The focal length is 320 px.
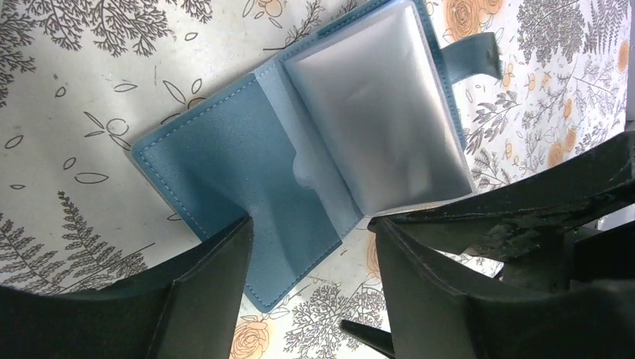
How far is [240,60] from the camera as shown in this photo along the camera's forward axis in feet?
0.464

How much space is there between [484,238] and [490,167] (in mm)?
140

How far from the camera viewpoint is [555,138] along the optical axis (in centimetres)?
33.9

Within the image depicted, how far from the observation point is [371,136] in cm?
15.7

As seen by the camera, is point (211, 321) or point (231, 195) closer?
point (211, 321)

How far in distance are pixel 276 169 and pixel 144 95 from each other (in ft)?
0.208

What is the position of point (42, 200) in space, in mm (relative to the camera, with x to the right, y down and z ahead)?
(-95, 6, 110)

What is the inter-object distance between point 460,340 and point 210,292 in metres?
0.067

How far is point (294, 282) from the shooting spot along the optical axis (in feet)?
0.562

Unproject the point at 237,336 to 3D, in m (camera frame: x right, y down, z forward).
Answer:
(-0.041, 0.077, 0.160)

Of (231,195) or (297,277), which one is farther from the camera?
(297,277)

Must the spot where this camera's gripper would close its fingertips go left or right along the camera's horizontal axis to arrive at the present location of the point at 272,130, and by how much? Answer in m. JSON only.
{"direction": "left", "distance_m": 0.020}

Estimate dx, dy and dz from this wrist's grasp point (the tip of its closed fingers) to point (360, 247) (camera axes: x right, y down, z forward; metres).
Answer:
(0.028, 0.021, 0.050)

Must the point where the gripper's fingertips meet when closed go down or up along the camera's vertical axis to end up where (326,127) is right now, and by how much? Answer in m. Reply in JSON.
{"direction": "up", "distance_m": 0.046}

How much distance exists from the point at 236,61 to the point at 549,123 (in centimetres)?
33.0

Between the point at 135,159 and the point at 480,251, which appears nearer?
the point at 135,159

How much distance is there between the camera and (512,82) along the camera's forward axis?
10.78 inches

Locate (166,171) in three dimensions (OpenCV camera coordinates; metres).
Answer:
(-0.061, -0.005, 0.129)

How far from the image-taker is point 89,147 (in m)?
0.115

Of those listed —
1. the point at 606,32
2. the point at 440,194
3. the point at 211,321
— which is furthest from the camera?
the point at 606,32

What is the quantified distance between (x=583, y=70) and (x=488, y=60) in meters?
0.304

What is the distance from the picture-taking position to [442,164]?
155 mm

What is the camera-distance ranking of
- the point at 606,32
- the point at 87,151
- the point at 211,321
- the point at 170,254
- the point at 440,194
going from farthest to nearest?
1. the point at 606,32
2. the point at 440,194
3. the point at 170,254
4. the point at 87,151
5. the point at 211,321

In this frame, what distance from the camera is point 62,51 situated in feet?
0.351

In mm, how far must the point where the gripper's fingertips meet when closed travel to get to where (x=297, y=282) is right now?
43

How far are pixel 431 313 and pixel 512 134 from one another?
0.265 m

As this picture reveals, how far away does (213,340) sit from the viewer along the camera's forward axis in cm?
9.5
